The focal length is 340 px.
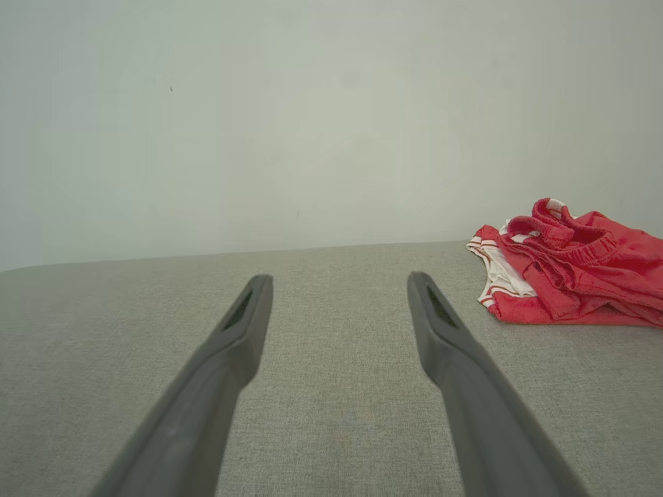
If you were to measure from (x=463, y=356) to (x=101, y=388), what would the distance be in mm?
321

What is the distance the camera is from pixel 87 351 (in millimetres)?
331

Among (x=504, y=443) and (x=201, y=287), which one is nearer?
(x=504, y=443)

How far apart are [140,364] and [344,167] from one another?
468mm

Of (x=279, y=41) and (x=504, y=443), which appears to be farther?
(x=279, y=41)

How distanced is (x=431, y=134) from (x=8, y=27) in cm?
76.3

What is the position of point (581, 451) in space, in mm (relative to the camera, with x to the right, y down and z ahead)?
(160, 129, 192)

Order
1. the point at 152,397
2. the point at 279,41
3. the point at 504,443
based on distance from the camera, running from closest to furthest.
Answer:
the point at 504,443 → the point at 152,397 → the point at 279,41

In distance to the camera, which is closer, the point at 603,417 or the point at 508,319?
the point at 603,417

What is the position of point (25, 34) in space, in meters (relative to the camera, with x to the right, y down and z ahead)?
(-0.534, -0.373, 0.614)

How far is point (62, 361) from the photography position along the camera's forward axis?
0.321m

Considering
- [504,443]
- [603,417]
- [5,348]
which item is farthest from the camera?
[5,348]

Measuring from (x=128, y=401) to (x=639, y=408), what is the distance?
1.268ft

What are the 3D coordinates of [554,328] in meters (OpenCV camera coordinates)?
(0.203, 0.073, 0.289)

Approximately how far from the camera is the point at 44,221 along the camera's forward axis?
0.751 meters

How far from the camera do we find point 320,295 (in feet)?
1.229

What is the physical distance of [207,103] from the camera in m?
0.628

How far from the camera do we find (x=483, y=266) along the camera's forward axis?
405mm

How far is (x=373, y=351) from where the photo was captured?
0.287 m

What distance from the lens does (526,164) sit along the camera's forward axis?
606mm

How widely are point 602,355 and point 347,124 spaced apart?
0.511 m

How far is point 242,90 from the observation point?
613mm

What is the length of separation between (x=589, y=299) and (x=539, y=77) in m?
0.440
